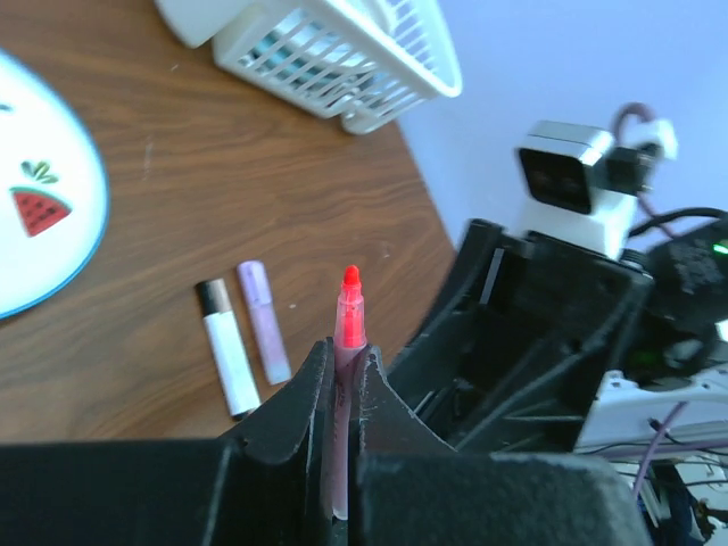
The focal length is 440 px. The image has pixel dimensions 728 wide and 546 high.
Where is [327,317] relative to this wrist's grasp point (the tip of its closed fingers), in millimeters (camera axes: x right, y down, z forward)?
(-41, 22, 350)

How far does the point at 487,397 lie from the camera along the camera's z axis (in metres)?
0.206

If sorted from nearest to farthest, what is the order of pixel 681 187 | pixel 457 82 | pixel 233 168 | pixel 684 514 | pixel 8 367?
pixel 8 367
pixel 233 168
pixel 457 82
pixel 681 187
pixel 684 514

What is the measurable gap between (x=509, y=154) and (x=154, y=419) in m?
0.694

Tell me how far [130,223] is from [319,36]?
0.265 metres

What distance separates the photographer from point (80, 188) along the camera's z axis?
0.319 meters

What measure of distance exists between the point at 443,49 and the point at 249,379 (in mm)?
543

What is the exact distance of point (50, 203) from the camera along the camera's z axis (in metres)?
0.304

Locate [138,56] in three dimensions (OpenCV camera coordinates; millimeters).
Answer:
(-219, -207, 412)

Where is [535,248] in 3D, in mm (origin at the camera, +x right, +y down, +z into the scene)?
(91, -16, 246)

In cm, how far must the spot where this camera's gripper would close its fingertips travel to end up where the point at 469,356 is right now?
14.0

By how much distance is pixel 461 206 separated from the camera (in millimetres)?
855

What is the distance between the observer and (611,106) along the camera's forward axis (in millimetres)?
684

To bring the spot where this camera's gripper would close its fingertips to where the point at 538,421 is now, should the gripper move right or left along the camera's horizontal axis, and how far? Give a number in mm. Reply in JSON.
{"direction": "right", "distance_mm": 90}

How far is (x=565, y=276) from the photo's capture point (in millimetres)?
231

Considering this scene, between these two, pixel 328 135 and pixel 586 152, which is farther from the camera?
pixel 328 135

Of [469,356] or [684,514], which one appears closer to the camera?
[469,356]

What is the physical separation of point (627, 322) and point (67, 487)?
226 millimetres

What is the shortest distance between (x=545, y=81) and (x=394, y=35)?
0.850 feet

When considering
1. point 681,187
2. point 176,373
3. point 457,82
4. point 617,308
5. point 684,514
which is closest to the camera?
point 617,308

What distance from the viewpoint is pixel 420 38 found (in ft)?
2.200

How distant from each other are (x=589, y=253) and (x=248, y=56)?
42.0 centimetres

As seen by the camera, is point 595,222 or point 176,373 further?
point 176,373

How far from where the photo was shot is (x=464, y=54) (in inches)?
30.73

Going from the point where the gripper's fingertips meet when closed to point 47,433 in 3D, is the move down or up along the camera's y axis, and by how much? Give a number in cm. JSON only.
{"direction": "down", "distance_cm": 7.2}

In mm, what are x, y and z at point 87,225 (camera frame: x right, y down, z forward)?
(-202, -36, 311)

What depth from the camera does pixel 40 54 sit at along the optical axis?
342mm
